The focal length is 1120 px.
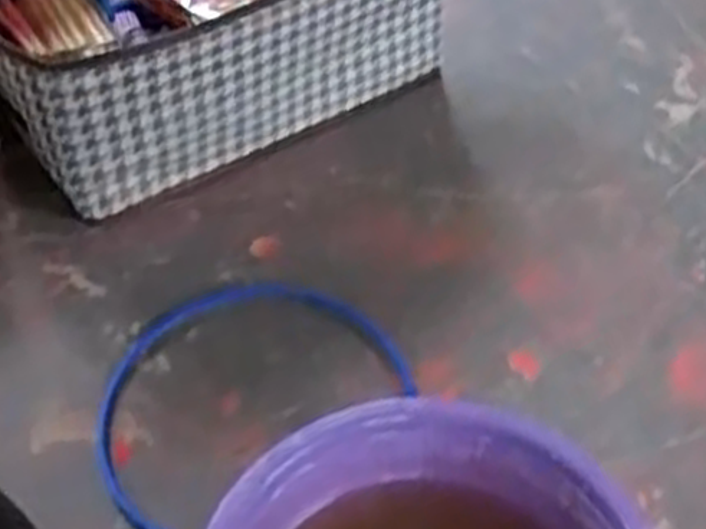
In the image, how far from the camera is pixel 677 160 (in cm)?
114.0

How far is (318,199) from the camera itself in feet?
3.576

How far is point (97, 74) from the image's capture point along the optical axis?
92.7cm

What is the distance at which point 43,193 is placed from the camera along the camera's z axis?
1070 millimetres

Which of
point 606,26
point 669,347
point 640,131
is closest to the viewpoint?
point 669,347

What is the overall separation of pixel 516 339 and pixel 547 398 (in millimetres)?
61

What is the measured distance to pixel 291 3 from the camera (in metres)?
1.007

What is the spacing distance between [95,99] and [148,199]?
0.143 metres

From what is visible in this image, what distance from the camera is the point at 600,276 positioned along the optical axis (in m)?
1.027

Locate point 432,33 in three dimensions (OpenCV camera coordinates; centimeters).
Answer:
(8.5, -24.8, 119.1)

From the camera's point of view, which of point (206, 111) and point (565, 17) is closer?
point (206, 111)

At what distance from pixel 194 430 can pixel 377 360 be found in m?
0.164

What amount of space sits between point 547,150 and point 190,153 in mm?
368

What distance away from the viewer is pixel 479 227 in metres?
1.076

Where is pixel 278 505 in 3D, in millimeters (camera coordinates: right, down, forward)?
(-49, 160, 759)

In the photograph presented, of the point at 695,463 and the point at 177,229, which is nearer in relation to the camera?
the point at 695,463

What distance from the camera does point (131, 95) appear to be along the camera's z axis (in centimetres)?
96.2

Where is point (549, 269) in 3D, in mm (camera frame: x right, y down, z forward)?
(182, 5, 1034)

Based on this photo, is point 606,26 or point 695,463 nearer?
point 695,463

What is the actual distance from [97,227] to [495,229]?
375 mm

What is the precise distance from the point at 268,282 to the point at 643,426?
0.343 meters

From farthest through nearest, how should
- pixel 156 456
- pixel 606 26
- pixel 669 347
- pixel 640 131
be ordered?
pixel 606 26 > pixel 640 131 > pixel 669 347 > pixel 156 456

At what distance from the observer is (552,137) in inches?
46.01
